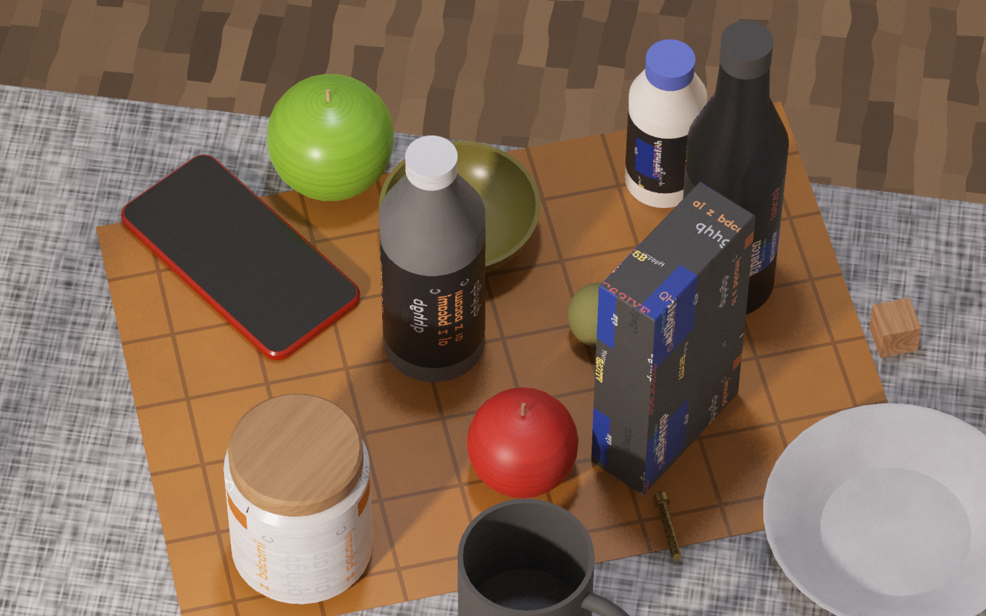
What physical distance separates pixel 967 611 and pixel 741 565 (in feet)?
0.448

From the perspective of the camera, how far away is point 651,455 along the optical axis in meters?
2.278

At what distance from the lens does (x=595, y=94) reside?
3.355 m

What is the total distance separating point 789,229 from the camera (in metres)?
2.422

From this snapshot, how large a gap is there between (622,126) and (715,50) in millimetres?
118

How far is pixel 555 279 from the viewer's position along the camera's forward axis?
2.399 meters

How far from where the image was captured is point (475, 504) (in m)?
2.302

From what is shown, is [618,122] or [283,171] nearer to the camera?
[283,171]

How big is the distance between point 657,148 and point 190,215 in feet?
0.965

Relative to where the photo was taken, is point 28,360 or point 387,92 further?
point 387,92

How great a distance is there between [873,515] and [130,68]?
1.249 m

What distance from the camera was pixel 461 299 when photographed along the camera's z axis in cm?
229.2

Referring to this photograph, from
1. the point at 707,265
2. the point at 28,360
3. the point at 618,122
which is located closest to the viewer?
the point at 707,265

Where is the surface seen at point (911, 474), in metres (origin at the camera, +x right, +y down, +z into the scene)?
(0.250, 0.099, 2.311)

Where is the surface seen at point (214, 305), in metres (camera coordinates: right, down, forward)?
(-0.171, -0.002, 2.379)

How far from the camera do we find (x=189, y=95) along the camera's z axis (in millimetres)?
3353

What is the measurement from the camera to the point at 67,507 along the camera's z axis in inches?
90.58
